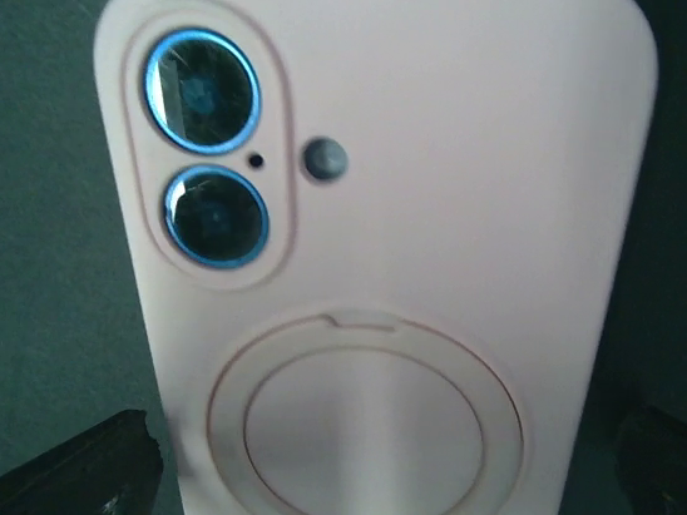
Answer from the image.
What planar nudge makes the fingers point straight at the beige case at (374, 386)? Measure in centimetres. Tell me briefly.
The offset is 0.3 cm left and 1.6 cm up.
